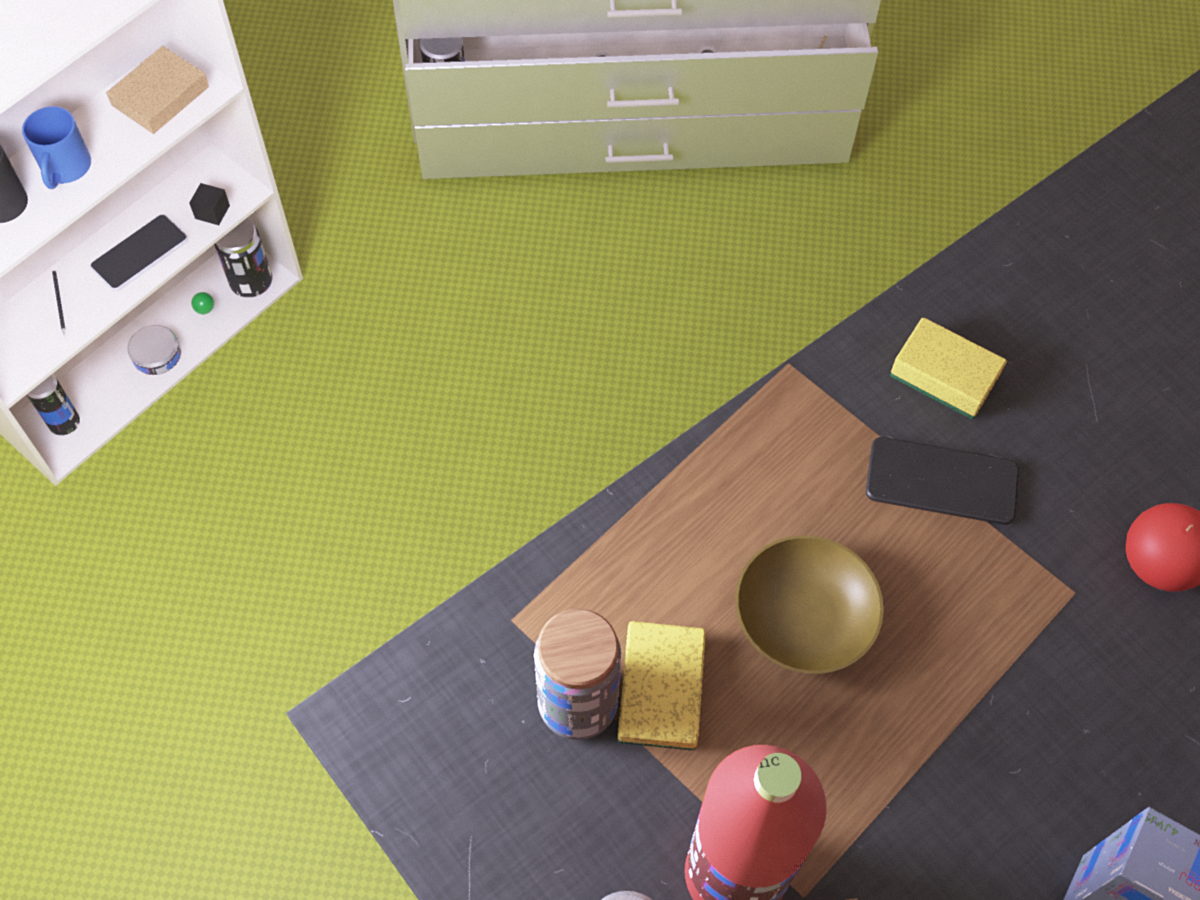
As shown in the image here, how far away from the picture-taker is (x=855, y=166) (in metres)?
2.777

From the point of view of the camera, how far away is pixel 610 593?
140.0cm

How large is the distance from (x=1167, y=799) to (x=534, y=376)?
4.763ft

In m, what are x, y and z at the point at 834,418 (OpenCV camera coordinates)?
(0.237, -0.032, 1.492)

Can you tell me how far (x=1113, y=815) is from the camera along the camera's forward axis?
51.53 inches

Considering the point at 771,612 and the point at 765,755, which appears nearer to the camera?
the point at 765,755

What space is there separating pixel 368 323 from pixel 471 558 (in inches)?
19.33

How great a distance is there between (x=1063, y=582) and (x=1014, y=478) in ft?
0.369

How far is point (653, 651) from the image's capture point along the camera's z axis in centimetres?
134.8

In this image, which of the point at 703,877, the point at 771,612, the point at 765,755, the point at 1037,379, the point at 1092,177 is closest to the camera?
the point at 765,755

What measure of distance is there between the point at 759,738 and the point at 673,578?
17.3cm

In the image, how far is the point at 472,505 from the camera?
2.438 m

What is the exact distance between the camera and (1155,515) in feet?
4.508

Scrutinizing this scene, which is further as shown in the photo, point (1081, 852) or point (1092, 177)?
point (1092, 177)

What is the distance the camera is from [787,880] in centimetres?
113.5

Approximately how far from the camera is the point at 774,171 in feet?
9.086

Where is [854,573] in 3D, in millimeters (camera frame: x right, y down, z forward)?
(239, 116, 1391)
